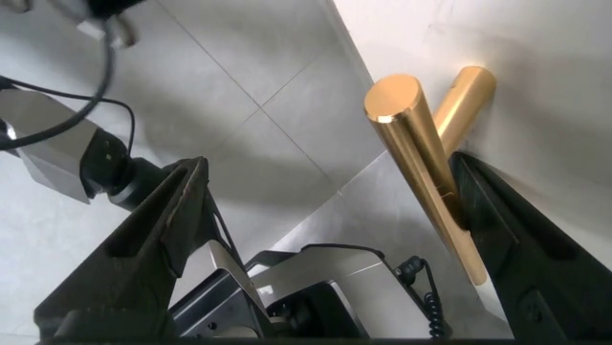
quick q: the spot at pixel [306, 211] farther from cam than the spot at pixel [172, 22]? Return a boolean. true
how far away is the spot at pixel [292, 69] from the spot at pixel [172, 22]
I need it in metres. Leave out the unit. 0.212
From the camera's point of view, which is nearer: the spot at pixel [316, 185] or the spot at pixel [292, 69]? spot at pixel [292, 69]
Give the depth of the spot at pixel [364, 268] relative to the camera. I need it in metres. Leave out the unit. 0.534
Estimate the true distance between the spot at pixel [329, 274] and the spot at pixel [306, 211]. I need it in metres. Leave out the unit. 0.369
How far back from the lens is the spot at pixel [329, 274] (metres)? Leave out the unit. 0.551
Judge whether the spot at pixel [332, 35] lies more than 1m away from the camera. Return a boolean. false
